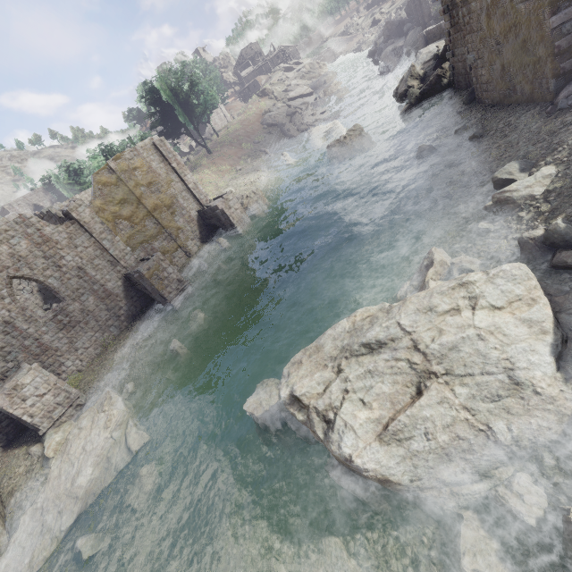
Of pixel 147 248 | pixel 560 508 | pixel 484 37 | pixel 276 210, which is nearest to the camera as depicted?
pixel 560 508

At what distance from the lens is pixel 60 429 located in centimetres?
1559

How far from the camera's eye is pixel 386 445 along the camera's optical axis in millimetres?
6434

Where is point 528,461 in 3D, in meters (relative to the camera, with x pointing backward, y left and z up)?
(-6.05, -5.13, -3.71)

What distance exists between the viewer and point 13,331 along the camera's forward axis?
1702cm

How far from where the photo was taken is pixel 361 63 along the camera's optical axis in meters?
60.6

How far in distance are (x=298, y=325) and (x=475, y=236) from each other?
27.9 feet

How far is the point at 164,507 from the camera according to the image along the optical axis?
35.5 feet

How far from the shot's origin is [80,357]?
1934cm

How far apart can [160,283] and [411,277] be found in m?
16.9

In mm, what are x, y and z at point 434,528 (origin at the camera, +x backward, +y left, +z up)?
(-6531, -3398, -5541)

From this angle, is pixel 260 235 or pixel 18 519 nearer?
pixel 18 519

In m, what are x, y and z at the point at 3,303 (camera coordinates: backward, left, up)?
(-16.80, 16.61, -1.02)

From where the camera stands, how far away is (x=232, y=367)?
1463cm

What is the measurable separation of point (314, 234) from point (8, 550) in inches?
850

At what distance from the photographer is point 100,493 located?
12422 mm

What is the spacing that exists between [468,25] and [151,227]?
24256mm

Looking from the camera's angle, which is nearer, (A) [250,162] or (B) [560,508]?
(B) [560,508]

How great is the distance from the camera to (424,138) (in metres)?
19.6

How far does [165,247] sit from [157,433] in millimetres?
15675

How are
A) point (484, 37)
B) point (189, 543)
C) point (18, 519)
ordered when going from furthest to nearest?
point (484, 37) → point (18, 519) → point (189, 543)

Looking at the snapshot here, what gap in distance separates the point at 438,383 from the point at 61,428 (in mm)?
19052

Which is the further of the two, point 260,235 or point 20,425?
point 260,235
